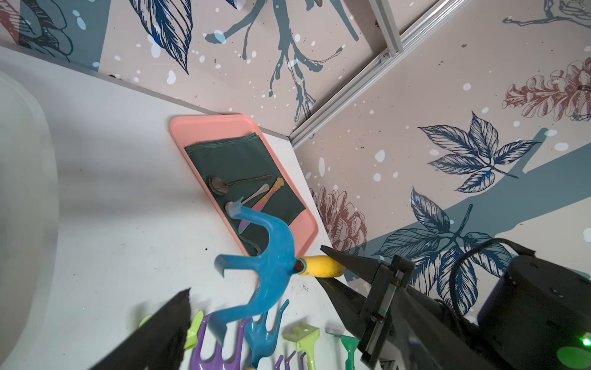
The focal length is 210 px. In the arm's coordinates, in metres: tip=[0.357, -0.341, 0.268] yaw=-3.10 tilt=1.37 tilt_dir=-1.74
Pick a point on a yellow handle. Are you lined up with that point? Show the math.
Yellow handle: pixel (321, 266)
Going straight down, the gripper lands at: (121, 363)
Gap right in the image ≈ 0.109 m
Gap up in the image ≈ 0.071 m
Image right, in the arm's axes = (cos(yaw), sin(yaw)) = (cos(-3.10), sin(-3.10)) = (-0.999, -0.042)
Image up, in the arm's axes = (-sin(yaw), cos(yaw)) = (0.042, -0.999)
Move = gap right * image right + gap up * image up = 0.109 * (-0.999, -0.042) + 0.071 * (0.042, -0.999) = (-0.106, -0.076) m
Target = tip + move = (0.357, -0.341) + (-0.106, -0.076) = (0.251, -0.417) m
Length of the move = sqrt((-0.106)^2 + (-0.076)^2) = 0.130 m
Lined up (within 0.02 m)? 0.130 >= 0.02, so no
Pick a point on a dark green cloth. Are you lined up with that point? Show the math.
Dark green cloth: pixel (237, 158)
Going straight down, the gripper lands at: (121, 363)
Gap right in the image ≈ 0.053 m
Gap up in the image ≈ 0.357 m
Image right, in the arm's axes = (cos(yaw), sin(yaw)) = (cos(-3.10), sin(-3.10)) = (-0.999, -0.042)
Image up, in the arm's axes = (-sin(yaw), cos(yaw)) = (0.042, -0.999)
Move = gap right * image right + gap up * image up = 0.053 * (-0.999, -0.042) + 0.357 * (0.042, -0.999) = (-0.038, -0.359) m
Target = tip + move = (0.357, -0.341) + (-0.038, -0.359) = (0.319, -0.700) m
Length of the move = sqrt((-0.038)^2 + (-0.359)^2) = 0.361 m
Lined up (within 0.02 m)? 0.361 >= 0.02, so no
